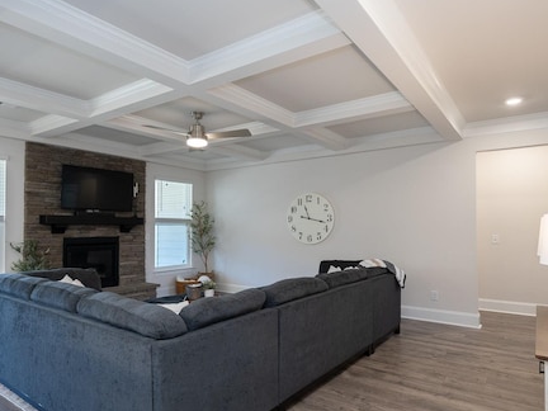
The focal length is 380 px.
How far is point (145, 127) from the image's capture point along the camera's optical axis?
169 inches

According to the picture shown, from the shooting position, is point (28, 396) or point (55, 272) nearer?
point (28, 396)

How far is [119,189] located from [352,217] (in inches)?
142

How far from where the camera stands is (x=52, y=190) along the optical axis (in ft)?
17.1

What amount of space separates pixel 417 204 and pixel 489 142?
1.14 meters

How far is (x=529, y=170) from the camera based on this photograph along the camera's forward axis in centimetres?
574

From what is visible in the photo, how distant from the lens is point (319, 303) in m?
2.89

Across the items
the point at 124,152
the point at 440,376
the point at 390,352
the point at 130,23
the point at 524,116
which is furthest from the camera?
the point at 124,152

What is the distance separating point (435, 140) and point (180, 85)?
351 cm

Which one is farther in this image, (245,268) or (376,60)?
(245,268)

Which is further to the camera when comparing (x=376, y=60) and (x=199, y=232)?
(x=199, y=232)

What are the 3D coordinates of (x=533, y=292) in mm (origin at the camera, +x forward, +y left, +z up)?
(5604, -3750, -1265)

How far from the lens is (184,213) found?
7.23m

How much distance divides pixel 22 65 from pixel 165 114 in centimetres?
156

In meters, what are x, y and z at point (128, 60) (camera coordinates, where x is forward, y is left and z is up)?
(2.73, 1.04, 1.03)

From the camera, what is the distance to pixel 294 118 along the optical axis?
15.0 ft

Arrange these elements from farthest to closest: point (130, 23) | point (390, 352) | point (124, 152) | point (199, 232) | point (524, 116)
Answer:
point (199, 232) → point (124, 152) → point (524, 116) → point (390, 352) → point (130, 23)

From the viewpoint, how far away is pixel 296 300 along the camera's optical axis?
269 centimetres

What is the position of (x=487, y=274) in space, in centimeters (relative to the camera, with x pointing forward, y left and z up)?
(597, -330, -108)

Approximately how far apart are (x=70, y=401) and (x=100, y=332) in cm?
58

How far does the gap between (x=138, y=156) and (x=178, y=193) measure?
3.69 feet

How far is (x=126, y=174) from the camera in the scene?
19.8 feet

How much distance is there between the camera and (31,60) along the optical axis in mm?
3079
